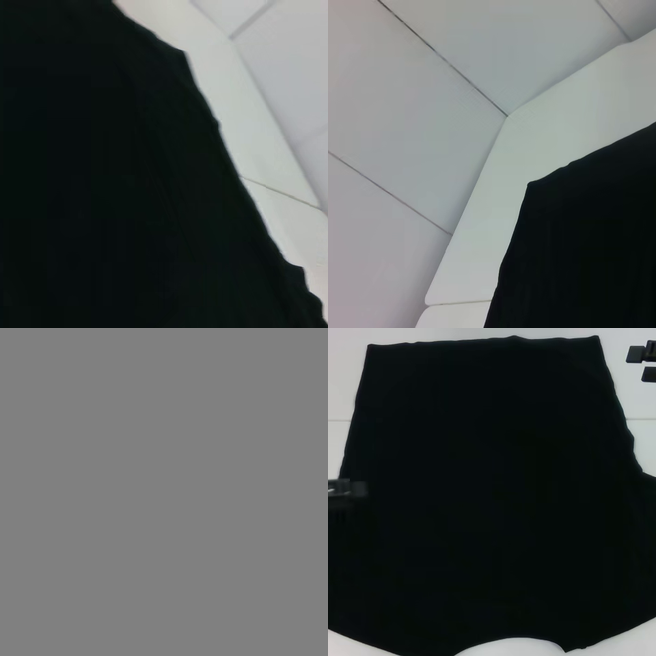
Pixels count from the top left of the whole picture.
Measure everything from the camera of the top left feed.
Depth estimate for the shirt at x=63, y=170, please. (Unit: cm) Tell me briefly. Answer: 36.4 centimeters, roughly.
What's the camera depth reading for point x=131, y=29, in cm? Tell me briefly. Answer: That's 66.1 centimeters.
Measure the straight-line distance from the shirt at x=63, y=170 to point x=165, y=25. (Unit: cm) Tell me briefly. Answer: Roughly 53.1 centimeters in a straight line.
